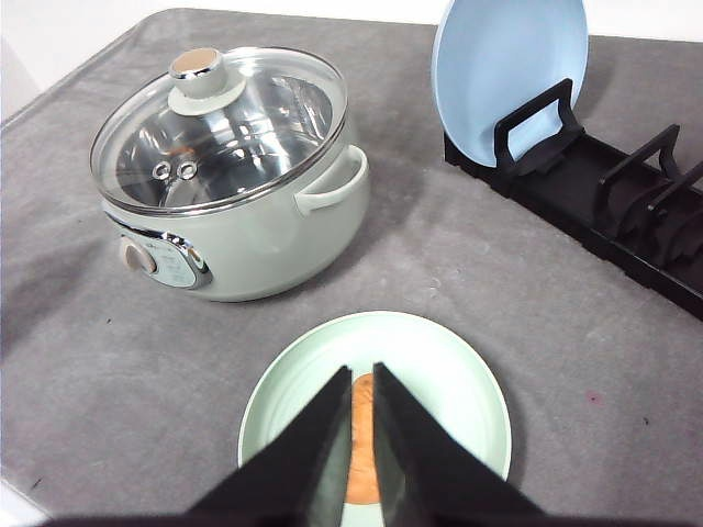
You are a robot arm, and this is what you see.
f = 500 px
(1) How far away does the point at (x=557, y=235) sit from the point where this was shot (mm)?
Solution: 483 millimetres
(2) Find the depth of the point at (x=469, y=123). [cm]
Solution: 51.1 centimetres
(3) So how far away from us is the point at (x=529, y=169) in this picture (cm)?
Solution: 52.1 centimetres
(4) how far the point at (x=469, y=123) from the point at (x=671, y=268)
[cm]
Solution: 22.9 centimetres
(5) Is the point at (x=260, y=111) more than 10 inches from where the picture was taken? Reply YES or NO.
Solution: YES
